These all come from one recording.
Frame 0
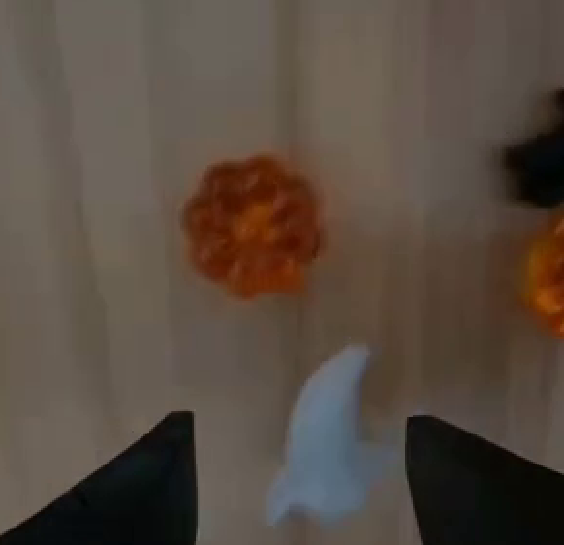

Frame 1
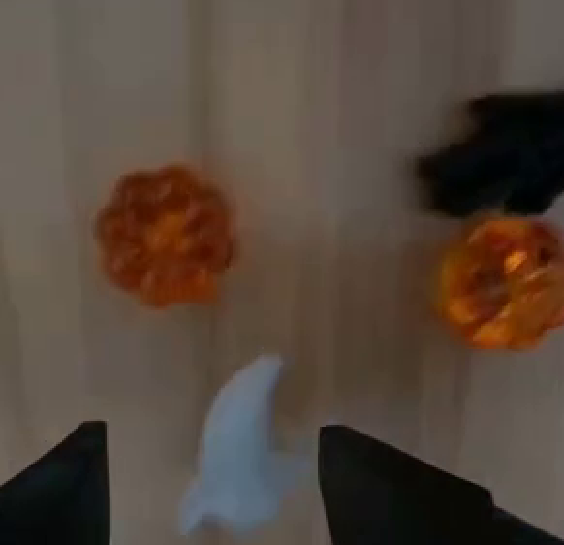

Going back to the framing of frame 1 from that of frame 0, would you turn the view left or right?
right
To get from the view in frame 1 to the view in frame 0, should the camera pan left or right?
left
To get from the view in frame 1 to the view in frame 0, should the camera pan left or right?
left
